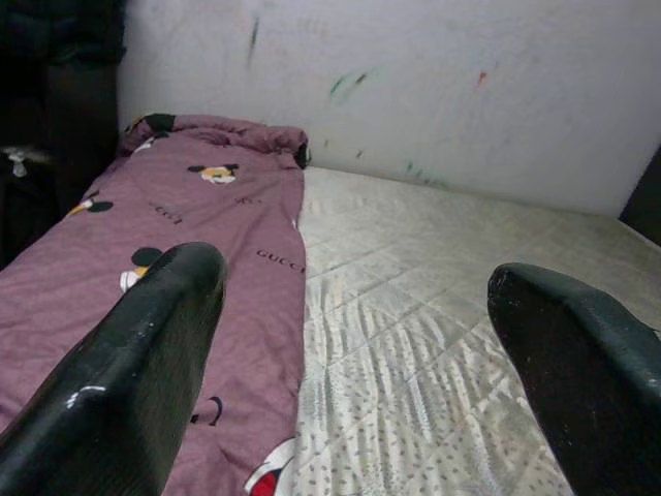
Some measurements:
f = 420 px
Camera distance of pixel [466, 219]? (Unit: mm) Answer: 1292 mm
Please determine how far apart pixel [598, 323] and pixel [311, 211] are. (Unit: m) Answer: 1.054 m
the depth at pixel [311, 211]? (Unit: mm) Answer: 1112 mm
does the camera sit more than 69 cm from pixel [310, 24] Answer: Yes
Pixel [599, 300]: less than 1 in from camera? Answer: No
